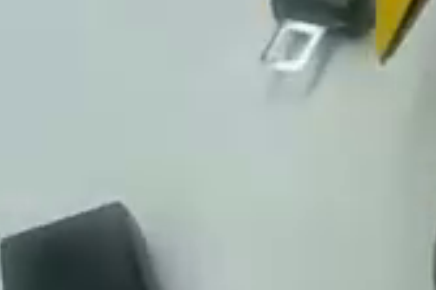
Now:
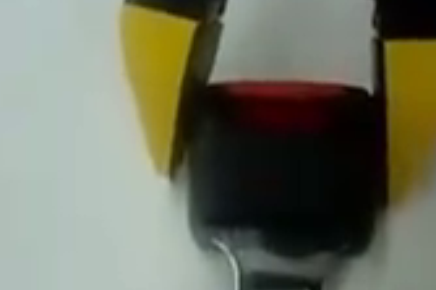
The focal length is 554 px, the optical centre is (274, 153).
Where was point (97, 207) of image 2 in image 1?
[115, 146]
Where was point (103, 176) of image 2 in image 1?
[125, 128]
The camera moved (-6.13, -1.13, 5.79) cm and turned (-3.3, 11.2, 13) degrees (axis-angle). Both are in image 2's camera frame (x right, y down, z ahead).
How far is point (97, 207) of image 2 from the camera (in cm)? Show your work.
In image 1: (115, 146)
Lens distortion: too large to triangulate
Depth by eye ≈ 16.1 cm
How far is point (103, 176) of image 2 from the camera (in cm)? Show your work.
In image 1: (125, 128)
Lens distortion: too large to triangulate
Depth by eye ≈ 16.7 cm
